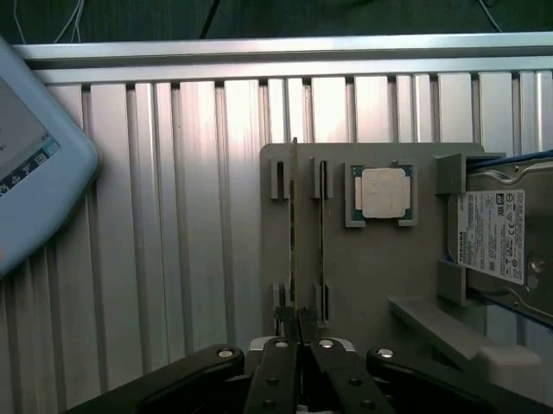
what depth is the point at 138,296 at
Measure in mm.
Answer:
309 millimetres
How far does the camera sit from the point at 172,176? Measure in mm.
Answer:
309 millimetres
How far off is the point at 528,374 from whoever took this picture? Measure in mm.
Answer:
175 millimetres
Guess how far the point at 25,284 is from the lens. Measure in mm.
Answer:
305 millimetres
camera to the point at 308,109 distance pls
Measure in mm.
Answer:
315 millimetres
